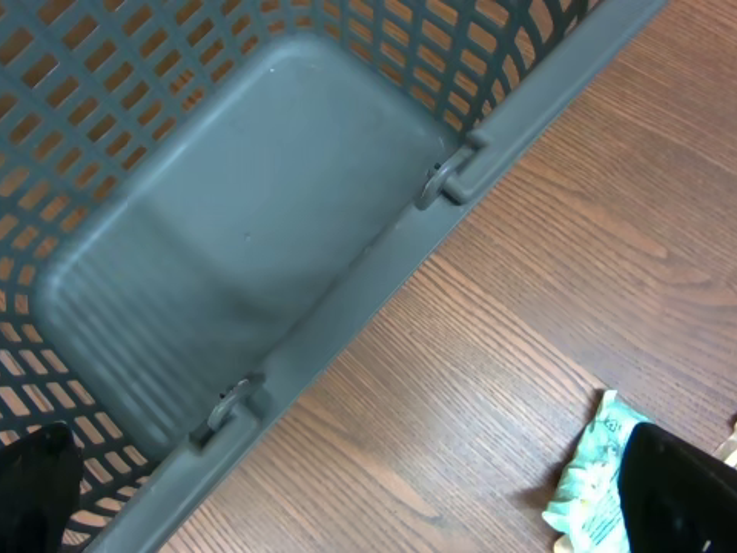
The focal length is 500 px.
The depth at the grey basket at <292, 263> is 42.1 centimeters.
Relative to the camera, point <716, 352> sits at a depth of 41.2 centimeters.
The estimated distance from the grey basket at <292, 263> to point <350, 71> is 18.2 centimeters.
Weighing point <42, 37> against point <642, 185> for camera distance, the nearer is point <42, 37>.
Straight-line distance, point <642, 185> to point <716, 352>: 14.7 centimeters.
